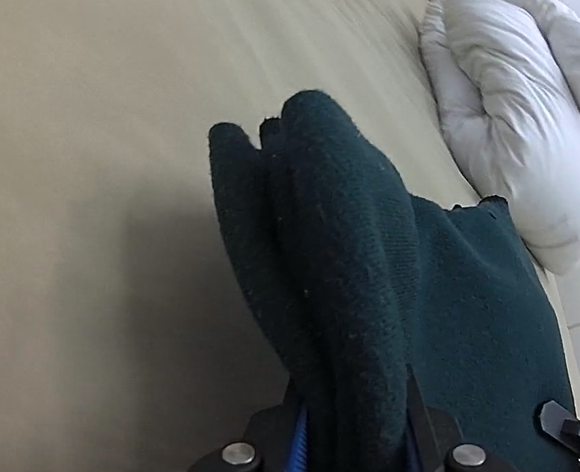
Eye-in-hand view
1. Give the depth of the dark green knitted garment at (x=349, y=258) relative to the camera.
95 mm.
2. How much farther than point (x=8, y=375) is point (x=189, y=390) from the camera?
51 mm.
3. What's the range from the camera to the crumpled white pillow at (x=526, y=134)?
590 mm.
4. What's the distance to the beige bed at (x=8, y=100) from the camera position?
140 mm.
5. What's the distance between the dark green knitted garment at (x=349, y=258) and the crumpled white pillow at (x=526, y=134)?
641 mm.
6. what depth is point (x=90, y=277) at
147 mm.
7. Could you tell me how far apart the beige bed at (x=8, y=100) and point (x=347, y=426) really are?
174 mm.
